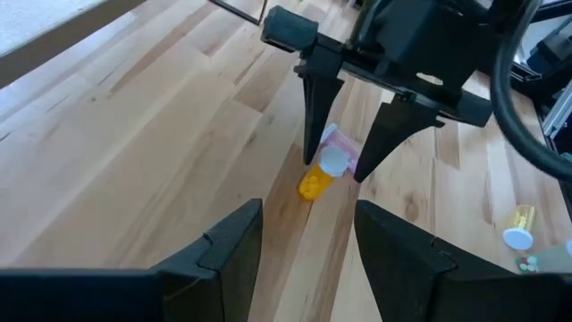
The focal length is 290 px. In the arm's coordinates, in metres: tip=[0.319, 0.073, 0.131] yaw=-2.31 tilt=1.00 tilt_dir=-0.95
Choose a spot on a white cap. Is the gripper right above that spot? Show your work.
White cap: at (517, 237)
Spot straight below the gripper: (243, 293)
Offset right in the picture ≈ 0.314 m
Offset up in the picture ≈ 0.076 m
Picture right, in the arm's axes = (cos(yaw), sin(yaw)) = (cos(-2.31), sin(-2.31)) = (-0.674, -0.739)
Picture up, in the arm's axes = (-sin(yaw), cos(yaw)) = (0.739, -0.674)
Move = offset right * picture right + offset up * picture up = 0.314 * (-0.674, -0.739) + 0.076 * (0.739, -0.674) = (-0.155, -0.283) m
Goal = tip + move = (0.319, 0.073) + (-0.155, -0.283) = (0.164, -0.210) m
Length of the move = sqrt((-0.155)^2 + (-0.283)^2) = 0.323 m
Lined up (within 0.02 m)? 0.323 >= 0.02, so no
